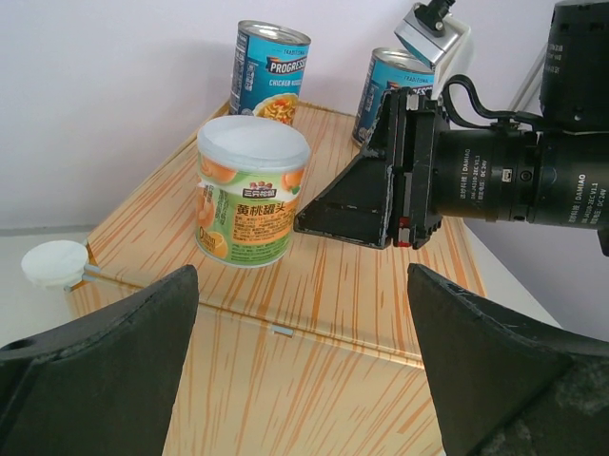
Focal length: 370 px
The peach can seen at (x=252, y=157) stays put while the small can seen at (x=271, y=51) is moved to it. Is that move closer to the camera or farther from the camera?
closer
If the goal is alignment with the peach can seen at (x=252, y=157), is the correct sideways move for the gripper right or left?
left
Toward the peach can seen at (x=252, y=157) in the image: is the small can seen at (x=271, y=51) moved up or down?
down
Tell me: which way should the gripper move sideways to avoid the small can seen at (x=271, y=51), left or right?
right
